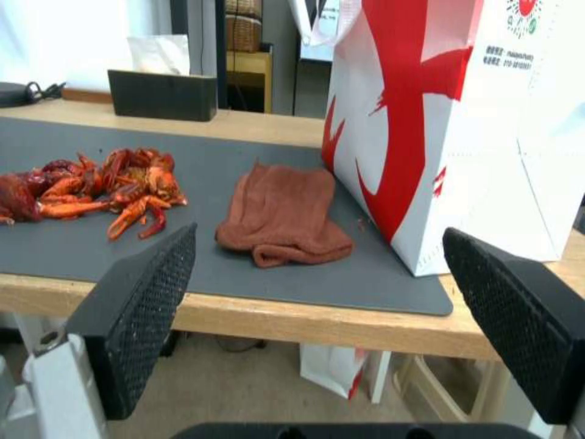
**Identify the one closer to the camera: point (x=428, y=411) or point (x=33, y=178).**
Should be point (x=33, y=178).

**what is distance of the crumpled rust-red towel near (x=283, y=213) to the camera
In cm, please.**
Roughly 33.8 cm.

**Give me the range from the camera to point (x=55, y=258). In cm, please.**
It's 28.3 cm away.

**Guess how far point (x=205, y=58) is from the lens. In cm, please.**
About 122.3 cm.

